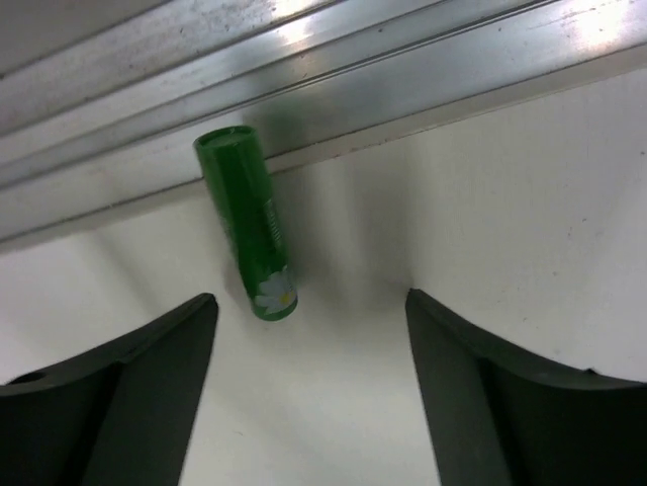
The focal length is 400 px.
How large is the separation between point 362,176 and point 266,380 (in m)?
0.121

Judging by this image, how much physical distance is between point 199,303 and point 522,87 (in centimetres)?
11.8

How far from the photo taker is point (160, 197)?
0.500 feet

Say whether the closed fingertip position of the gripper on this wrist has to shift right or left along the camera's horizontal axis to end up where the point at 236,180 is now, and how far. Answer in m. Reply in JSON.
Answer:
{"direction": "left", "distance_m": 0.020}

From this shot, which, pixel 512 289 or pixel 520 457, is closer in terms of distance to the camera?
pixel 520 457

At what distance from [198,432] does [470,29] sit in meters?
0.245

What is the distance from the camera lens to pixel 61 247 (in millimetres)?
167

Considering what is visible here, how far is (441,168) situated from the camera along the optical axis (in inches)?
5.02

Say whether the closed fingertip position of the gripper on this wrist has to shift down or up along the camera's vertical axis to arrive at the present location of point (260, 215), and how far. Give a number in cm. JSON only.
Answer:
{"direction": "up", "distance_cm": 2.8}

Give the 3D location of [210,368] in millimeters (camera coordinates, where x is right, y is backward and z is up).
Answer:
(-58, -201, -61)

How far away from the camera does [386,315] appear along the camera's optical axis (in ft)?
0.544

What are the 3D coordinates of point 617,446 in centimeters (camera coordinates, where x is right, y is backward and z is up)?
(3.4, -4.6, -2.3)

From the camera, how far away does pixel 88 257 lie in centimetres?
16.8

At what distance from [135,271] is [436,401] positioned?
130 millimetres

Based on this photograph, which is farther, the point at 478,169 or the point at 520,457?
the point at 478,169

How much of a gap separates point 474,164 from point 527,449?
0.087 meters

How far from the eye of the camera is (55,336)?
0.663 feet

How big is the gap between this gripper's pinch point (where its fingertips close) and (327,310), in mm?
21

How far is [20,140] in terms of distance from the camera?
0.500 ft

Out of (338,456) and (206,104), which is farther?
(338,456)

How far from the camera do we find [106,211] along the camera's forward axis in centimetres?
16.0

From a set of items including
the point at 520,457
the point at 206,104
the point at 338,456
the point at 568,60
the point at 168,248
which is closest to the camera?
the point at 520,457

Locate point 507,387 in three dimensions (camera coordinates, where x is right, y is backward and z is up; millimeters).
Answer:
(31, -66, -24)

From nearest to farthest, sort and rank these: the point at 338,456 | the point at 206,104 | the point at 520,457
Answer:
the point at 520,457 → the point at 206,104 → the point at 338,456

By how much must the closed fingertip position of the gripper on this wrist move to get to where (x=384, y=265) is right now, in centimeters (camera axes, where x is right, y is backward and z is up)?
(2.8, -0.2, 1.2)

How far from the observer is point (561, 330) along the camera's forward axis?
159 mm

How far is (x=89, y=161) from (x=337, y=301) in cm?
11.1
